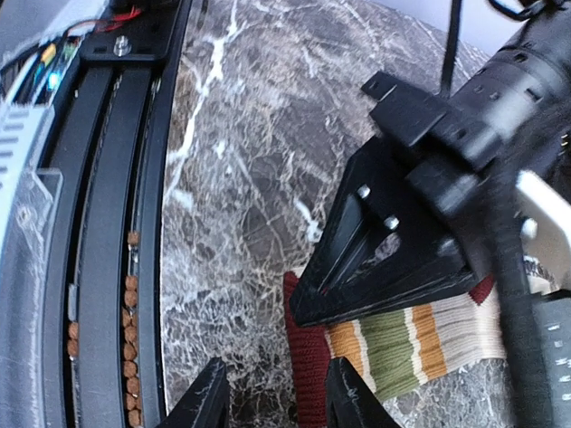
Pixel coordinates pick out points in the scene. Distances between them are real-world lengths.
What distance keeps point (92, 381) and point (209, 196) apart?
11.3 cm

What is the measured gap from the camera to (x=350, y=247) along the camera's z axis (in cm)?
13.7

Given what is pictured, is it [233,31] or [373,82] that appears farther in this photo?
[233,31]

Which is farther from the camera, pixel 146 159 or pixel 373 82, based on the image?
pixel 146 159

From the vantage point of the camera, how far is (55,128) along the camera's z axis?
152mm

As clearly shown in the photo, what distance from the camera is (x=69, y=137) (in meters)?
0.154

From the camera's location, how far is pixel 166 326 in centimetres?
13.0

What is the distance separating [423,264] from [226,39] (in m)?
0.240

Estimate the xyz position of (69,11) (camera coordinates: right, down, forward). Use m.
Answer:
(-0.204, -0.194, 0.201)

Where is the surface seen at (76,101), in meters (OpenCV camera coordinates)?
(-0.140, -0.076, 0.166)

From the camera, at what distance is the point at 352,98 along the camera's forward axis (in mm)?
247

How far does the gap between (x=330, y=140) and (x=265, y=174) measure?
6.0cm

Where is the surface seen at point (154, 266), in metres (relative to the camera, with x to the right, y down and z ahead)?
(-0.064, 0.026, 0.141)

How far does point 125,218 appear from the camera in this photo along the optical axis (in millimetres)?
147

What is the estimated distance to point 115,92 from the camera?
181 mm

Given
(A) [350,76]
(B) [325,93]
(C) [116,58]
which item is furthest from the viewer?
(A) [350,76]

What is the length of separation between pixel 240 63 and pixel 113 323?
20.4 cm

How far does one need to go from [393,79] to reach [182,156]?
0.405ft

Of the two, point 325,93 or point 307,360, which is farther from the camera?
point 325,93

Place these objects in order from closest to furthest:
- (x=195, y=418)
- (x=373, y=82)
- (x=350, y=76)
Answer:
(x=195, y=418) → (x=373, y=82) → (x=350, y=76)

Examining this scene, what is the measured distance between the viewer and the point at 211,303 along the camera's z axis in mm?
142

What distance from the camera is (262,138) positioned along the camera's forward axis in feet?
0.643
